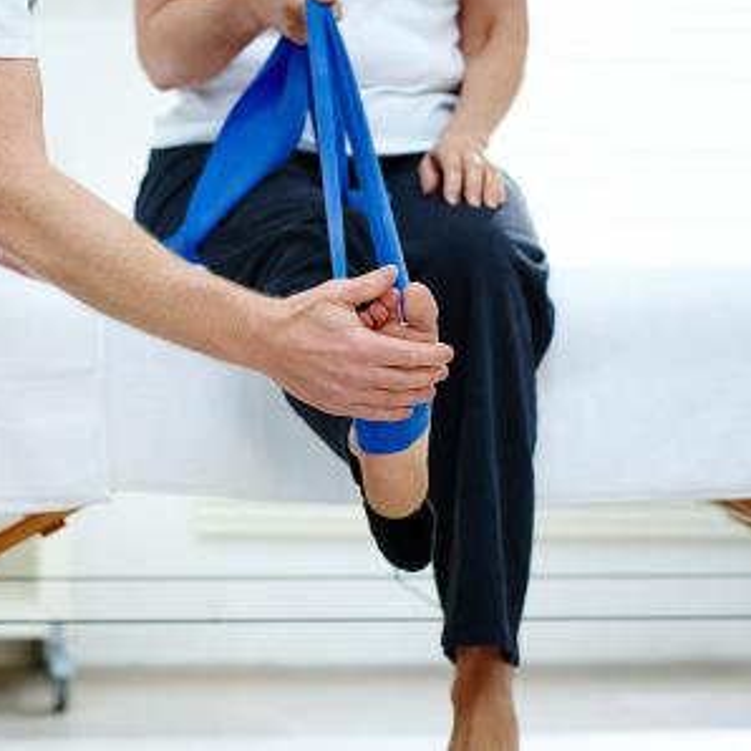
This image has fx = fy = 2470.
Find the depth of the dark trousers at (470, 321).
=> approximately 2.31 m
Find the distance between the blue band loop at (278, 142) and the camera.
=> approximately 2.41 m
